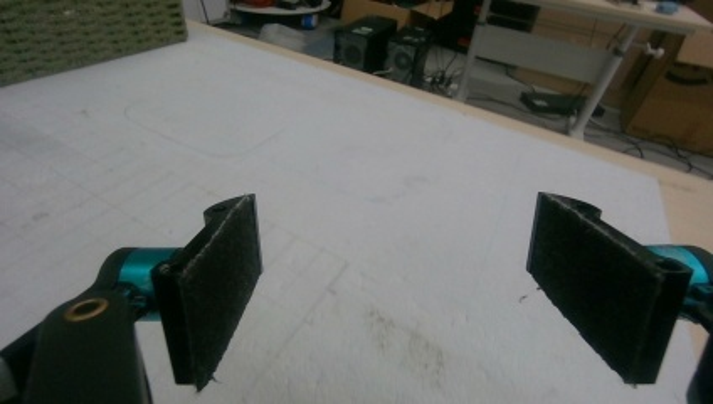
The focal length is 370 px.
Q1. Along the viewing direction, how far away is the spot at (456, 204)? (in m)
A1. 0.287 m.

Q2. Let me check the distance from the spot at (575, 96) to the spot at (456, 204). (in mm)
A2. 2255 mm.

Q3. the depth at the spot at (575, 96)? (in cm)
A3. 210.2 cm.

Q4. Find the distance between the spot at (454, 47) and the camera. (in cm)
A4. 265.8 cm.

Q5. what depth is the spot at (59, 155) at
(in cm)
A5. 28.2 cm.

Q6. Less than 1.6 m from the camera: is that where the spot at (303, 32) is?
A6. No.

